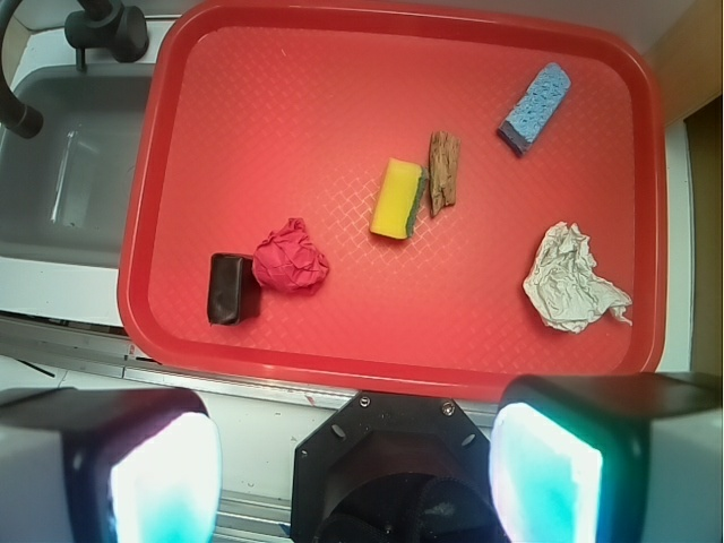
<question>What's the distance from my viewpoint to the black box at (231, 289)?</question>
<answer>Approximately 23.6 cm.</answer>
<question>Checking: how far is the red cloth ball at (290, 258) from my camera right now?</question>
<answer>Approximately 24.1 cm.</answer>
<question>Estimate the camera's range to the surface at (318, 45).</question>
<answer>Approximately 30.4 cm.</answer>
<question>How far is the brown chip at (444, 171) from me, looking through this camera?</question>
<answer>Approximately 27.0 cm.</answer>
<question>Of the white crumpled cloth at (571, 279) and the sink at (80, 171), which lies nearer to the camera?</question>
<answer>The white crumpled cloth.</answer>
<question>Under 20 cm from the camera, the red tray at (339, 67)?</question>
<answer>No.</answer>
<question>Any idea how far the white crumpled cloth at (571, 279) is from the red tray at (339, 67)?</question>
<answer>Approximately 24.1 cm.</answer>
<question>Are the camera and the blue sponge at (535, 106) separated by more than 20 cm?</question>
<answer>Yes.</answer>
